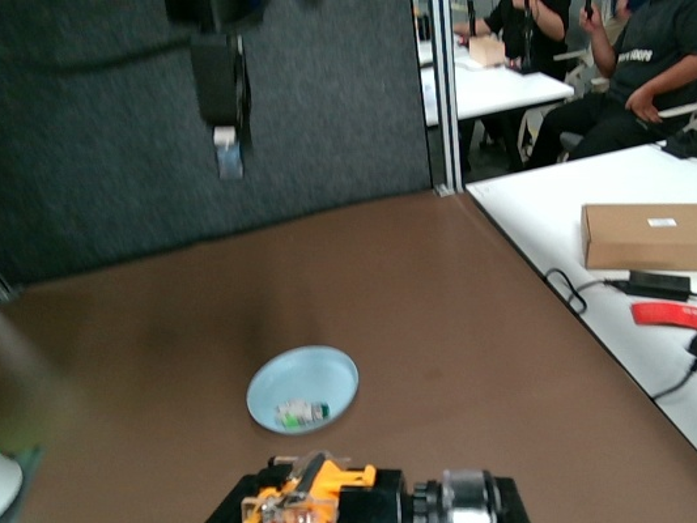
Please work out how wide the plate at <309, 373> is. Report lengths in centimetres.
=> About 18.0cm
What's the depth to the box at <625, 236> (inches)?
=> About 39.3in
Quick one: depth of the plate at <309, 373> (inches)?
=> About 33.9in
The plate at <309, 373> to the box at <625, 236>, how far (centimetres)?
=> About 66.3cm
